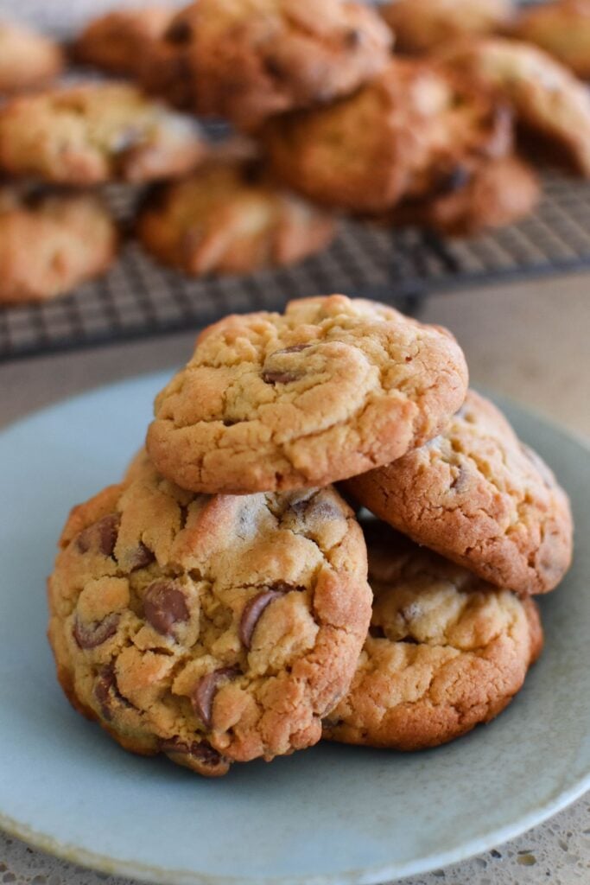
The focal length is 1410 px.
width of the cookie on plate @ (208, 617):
7.1 cm
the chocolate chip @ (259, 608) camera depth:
31.1 cm
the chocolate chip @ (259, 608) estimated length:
1.5 cm
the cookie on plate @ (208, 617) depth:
31.7 cm
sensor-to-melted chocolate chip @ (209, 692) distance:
30.8 cm
